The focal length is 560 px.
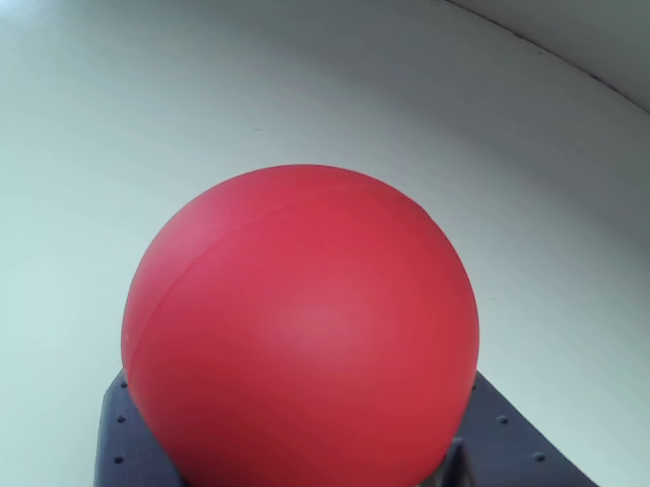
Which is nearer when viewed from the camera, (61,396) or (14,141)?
(61,396)

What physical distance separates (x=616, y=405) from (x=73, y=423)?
14.0 cm

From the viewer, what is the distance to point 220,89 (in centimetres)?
19.2

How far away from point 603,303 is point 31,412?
0.161 meters

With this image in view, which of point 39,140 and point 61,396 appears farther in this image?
point 39,140

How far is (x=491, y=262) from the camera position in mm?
148

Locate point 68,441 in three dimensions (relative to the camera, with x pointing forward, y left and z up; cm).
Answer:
(11.4, 7.7, -5.2)

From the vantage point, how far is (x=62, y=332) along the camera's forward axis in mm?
133

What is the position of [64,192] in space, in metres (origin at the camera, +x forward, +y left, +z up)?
(0.162, 0.101, 0.016)

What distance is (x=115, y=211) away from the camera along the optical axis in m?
0.157

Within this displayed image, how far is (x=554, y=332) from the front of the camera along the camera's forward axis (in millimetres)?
135

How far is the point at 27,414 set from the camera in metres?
0.117

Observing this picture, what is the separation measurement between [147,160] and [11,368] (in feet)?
0.273

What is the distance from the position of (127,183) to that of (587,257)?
14.3cm

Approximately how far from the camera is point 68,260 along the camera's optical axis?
14.6 cm

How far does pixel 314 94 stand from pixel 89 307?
0.346ft

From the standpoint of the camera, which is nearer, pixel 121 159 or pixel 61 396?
pixel 61 396

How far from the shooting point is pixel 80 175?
0.545ft

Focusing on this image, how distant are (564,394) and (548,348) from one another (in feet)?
0.043

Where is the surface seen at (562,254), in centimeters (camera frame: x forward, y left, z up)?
(15.1, -5.6, -0.4)

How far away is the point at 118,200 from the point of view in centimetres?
15.9
